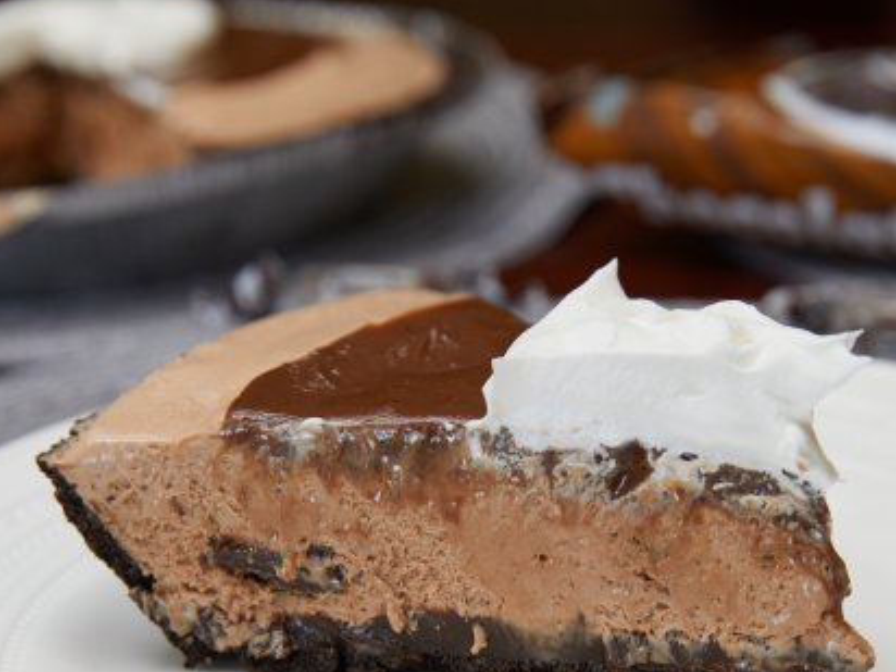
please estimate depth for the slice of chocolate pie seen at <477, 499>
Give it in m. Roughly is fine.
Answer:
0.42 meters
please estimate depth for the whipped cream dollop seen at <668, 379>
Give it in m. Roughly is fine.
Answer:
0.41 meters
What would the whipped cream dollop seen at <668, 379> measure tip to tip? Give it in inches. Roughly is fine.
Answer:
2 inches
